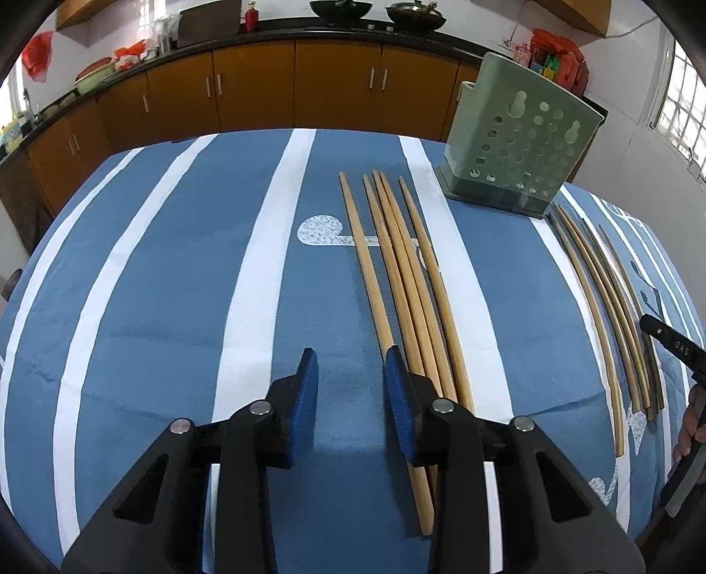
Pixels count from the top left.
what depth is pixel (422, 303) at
16.1 cm.

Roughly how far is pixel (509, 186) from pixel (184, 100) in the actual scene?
144.8 cm.

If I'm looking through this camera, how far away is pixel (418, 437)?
6.9 cm.

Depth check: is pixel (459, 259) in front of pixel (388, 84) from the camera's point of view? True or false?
True.

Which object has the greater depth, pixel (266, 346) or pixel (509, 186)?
Pixel (509, 186).

